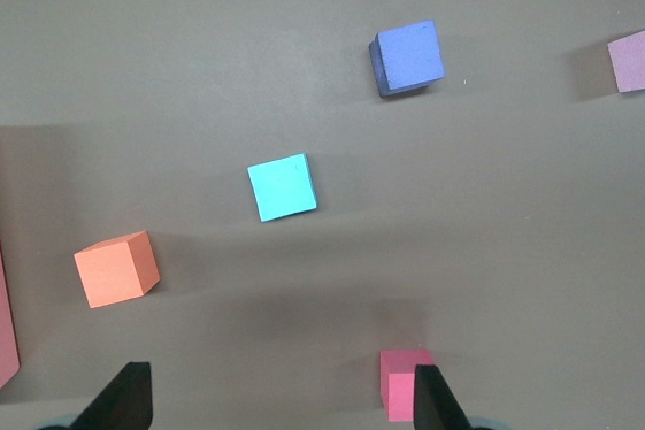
When passing the pink cube at column 397, row 362 over to the orange cube at column 118, row 270, does the object travel leftward in the photo?
yes
Reading the scene right to left like a line of text, which comes first, the pink cube at column 397, row 362 or the orange cube at column 118, row 270?
the pink cube
